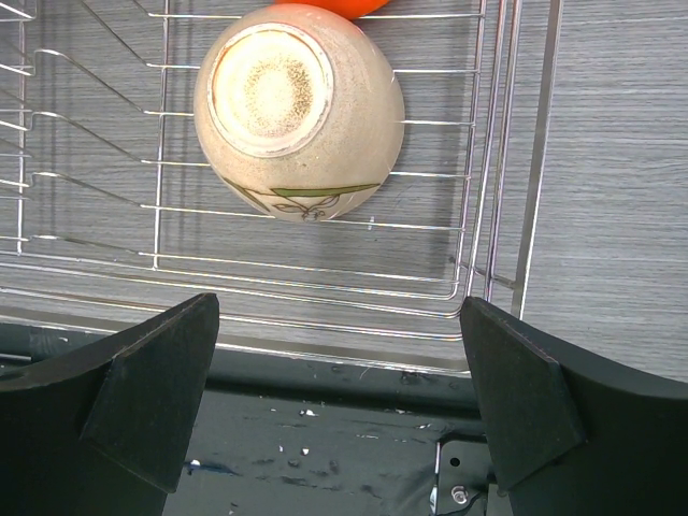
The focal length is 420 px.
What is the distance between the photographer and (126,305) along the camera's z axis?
0.312 meters

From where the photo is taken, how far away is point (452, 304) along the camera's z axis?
268 millimetres

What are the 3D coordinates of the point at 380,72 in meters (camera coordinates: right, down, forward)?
(0.017, -0.089, 0.202)

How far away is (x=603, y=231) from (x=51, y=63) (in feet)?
1.306

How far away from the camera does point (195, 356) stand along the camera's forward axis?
12.7 centimetres

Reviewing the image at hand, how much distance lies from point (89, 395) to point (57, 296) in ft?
0.990

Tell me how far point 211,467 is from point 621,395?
0.310 m

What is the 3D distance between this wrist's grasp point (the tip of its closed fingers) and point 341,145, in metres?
0.080

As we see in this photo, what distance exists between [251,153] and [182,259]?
142 mm

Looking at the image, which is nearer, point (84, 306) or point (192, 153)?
point (192, 153)

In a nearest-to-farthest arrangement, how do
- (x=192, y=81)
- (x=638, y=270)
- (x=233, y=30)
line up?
(x=233, y=30)
(x=638, y=270)
(x=192, y=81)

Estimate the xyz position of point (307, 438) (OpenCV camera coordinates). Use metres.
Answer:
(-0.026, 0.126, 0.292)

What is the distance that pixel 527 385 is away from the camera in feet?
0.311

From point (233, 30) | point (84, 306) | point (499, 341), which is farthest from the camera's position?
point (84, 306)

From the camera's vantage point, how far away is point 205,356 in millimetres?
137

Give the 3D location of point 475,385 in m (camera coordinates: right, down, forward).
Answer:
(0.041, 0.041, 0.133)

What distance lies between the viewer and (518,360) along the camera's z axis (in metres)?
0.099

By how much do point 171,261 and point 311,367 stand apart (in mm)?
126

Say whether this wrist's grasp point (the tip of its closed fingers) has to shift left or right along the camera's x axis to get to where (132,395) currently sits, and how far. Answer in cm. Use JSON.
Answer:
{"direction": "left", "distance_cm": 4.4}

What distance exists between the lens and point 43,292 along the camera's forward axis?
0.323 metres

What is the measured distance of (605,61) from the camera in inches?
9.51

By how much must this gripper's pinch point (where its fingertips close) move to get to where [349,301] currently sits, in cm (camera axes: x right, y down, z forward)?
(0.6, 1.1, 13.1)

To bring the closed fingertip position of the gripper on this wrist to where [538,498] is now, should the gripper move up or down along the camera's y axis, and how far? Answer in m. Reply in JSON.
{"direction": "down", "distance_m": 0.034}

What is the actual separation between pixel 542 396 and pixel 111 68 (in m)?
0.341

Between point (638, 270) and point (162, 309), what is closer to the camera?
point (638, 270)

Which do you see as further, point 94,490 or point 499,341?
point 499,341

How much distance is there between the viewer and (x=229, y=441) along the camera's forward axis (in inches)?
11.91
